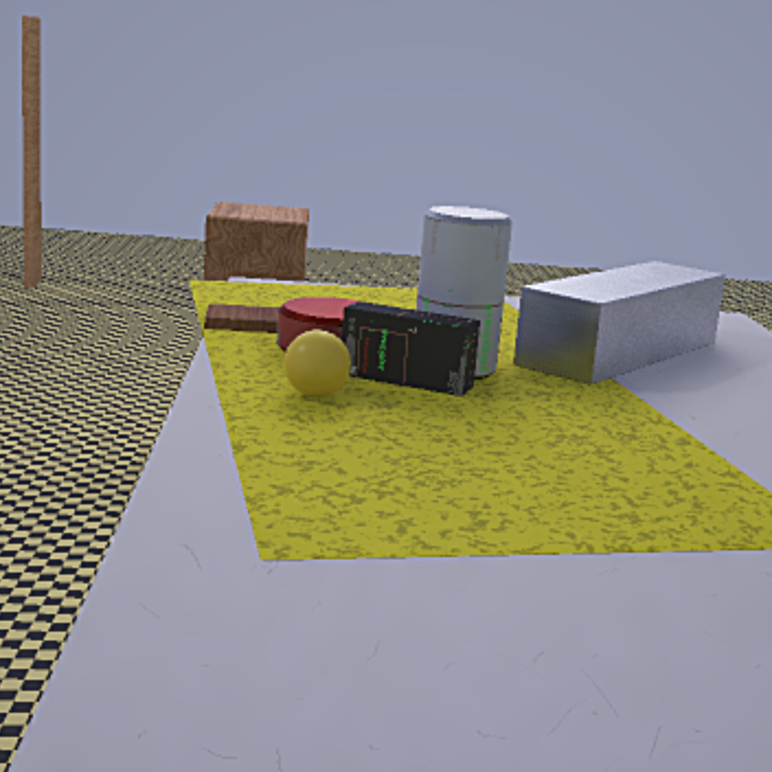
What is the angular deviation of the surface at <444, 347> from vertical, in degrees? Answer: 0°
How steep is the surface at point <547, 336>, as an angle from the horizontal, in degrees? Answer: 90°
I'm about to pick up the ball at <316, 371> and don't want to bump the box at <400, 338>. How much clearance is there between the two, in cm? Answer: 3.7 centimeters
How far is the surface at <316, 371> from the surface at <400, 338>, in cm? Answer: 8.6 centimeters
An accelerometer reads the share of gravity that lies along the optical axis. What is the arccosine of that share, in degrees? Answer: 74°
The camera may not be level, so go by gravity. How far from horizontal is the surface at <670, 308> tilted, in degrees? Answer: 90°
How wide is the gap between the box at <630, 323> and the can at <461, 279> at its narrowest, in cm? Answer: 2.4 centimeters
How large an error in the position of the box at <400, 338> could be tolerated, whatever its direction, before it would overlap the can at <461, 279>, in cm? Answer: 0.7 centimeters
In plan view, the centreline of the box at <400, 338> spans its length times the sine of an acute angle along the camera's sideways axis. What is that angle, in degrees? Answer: 70°
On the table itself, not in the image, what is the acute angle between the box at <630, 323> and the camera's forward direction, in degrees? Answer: 37°
